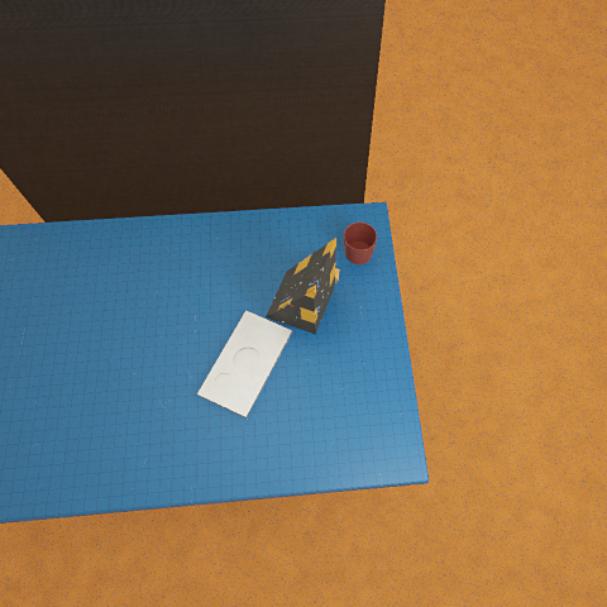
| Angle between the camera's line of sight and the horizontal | 65° |
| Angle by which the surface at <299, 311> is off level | 90° |
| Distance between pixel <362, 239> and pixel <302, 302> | 10 inches |
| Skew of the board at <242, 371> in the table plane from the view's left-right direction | 64° |
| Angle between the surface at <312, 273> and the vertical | 29° |
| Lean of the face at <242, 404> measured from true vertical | 90° |
